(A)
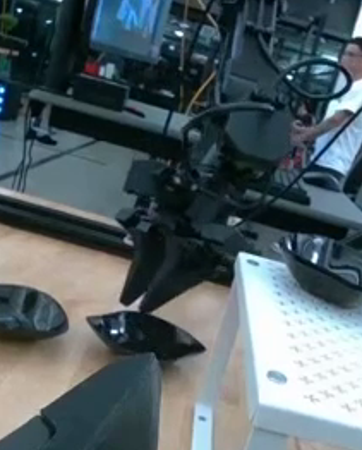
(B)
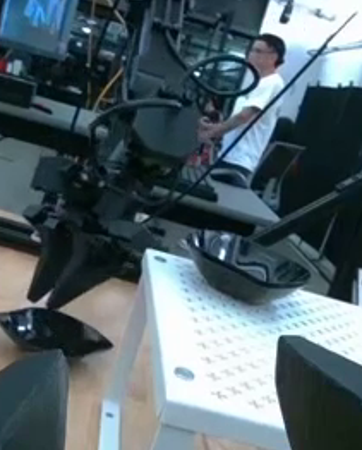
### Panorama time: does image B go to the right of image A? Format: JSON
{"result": "yes"}

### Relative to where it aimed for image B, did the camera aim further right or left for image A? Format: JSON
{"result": "left"}

